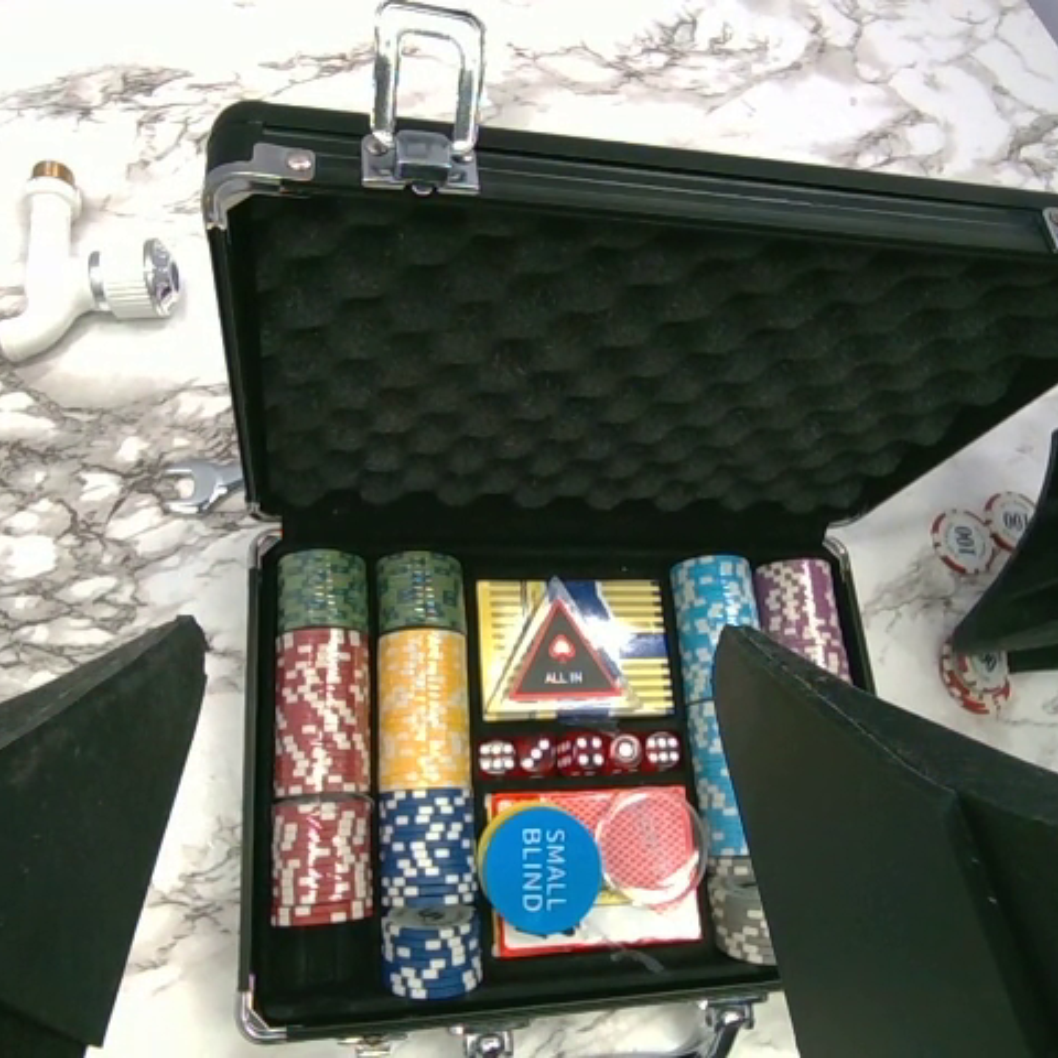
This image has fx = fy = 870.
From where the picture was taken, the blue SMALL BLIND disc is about 35.6 centimetres away.
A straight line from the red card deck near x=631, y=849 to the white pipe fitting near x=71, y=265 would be 38.7 centimetres long.
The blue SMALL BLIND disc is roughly 5.2 centimetres across.
